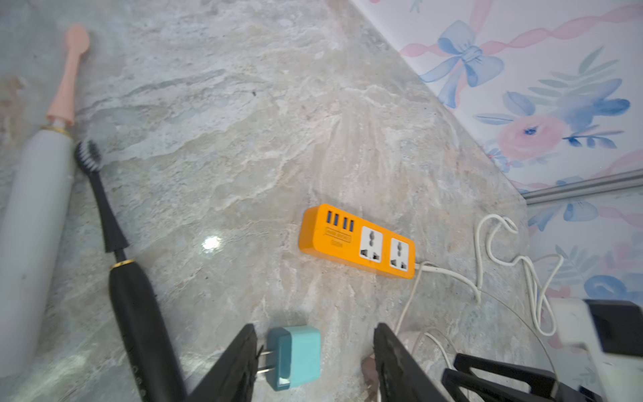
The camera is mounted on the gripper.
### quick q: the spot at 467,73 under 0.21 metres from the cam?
nope

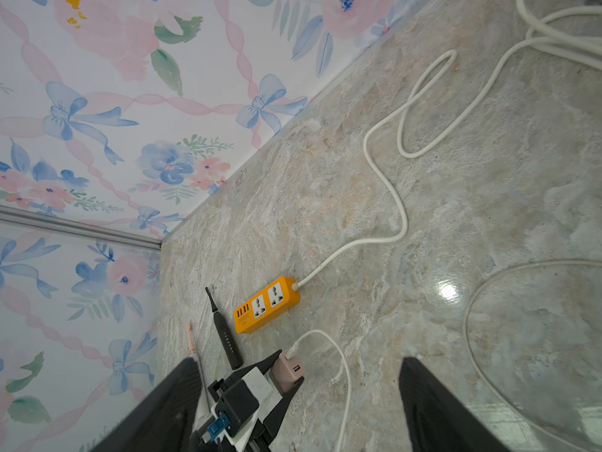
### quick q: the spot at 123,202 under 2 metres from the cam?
yep

